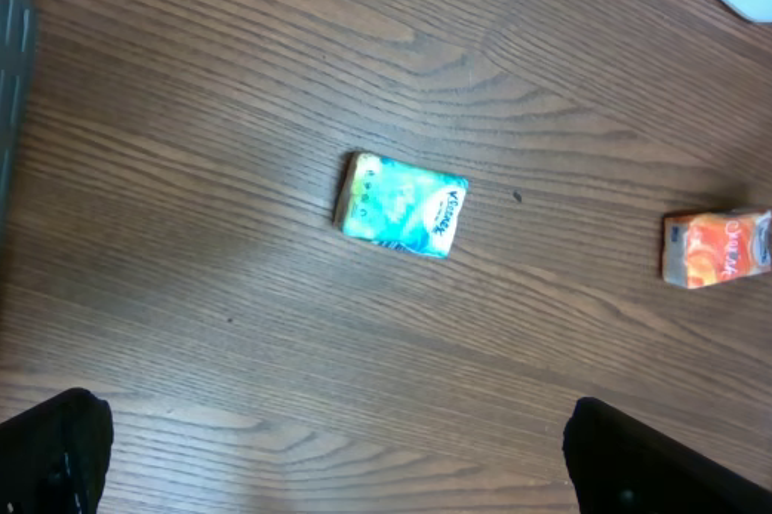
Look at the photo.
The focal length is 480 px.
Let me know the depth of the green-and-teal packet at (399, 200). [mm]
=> 298 mm
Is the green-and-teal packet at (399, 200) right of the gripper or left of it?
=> right
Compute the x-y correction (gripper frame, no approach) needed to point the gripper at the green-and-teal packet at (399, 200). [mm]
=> right by 40 mm, then down by 32 mm
